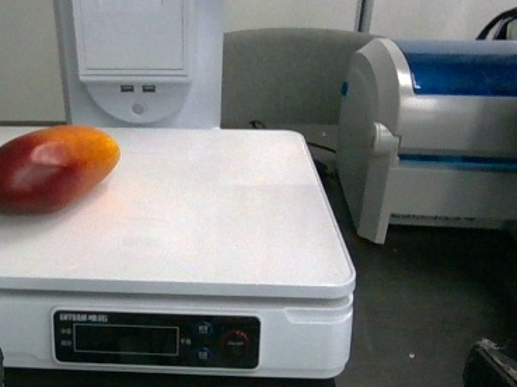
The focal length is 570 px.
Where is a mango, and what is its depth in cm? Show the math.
Pixel: (45, 168)
Edges: (27, 133), (64, 206)
Span in pixels = sqrt((64 - 27)**2 + (206 - 133)**2) = 82 px
Physical span ~ 5.9 cm
Distance from the camera = focal length * physical span / span in pixels = 570 * 5.9 / 82 = 41.0 cm
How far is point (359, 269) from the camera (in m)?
0.524
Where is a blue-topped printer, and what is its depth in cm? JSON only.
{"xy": [453, 139], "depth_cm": 50.3}
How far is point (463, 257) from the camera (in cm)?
54.0
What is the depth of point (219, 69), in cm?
64.8
